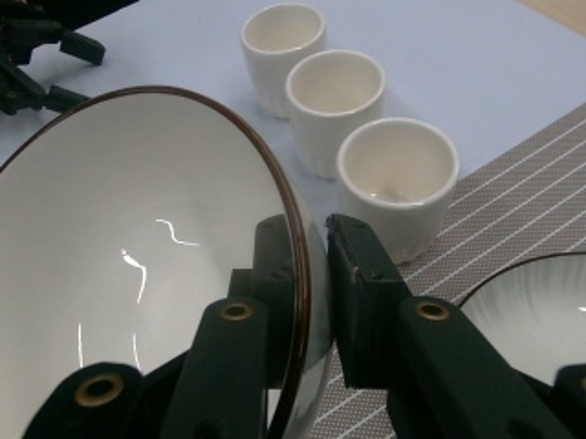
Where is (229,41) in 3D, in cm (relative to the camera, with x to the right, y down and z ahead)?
(-6.5, -18.2, 40.1)

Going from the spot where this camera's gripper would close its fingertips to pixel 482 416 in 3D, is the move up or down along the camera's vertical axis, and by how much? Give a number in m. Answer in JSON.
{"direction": "down", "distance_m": 0.017}

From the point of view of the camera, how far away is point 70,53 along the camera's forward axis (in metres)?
0.393

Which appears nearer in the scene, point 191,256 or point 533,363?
point 191,256

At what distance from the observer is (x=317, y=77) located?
27.5 centimetres

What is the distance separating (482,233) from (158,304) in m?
0.209

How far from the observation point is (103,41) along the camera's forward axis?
0.430 meters

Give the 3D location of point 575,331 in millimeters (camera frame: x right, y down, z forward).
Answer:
(150, 60, 219)

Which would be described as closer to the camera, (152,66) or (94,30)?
(152,66)

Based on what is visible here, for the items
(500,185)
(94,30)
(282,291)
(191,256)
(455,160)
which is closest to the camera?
(282,291)

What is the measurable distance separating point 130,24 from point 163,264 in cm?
40.3

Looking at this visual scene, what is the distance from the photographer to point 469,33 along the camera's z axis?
36.4cm

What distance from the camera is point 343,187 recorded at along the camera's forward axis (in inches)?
8.42

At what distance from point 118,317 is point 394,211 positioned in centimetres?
13.4

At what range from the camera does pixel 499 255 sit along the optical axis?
25.4 cm

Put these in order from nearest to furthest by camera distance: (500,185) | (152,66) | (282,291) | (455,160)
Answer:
(282,291) < (455,160) < (500,185) < (152,66)

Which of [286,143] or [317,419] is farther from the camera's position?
[286,143]

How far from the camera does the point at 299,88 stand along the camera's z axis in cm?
26.8

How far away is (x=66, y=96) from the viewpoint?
33.3 centimetres

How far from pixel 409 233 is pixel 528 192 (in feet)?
0.372

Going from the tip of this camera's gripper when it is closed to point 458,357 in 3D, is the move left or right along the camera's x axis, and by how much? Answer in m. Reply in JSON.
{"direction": "right", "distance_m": 0.021}

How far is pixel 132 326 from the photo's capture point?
146mm

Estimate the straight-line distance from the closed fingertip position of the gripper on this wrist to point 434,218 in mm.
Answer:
127

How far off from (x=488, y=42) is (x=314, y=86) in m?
0.184

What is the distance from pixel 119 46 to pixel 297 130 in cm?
27.8

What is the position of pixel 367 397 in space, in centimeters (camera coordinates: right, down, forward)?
(4.0, 9.8, 21.9)

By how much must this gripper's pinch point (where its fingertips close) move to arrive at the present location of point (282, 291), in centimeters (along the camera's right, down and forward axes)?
(-0.5, 0.6, -4.1)
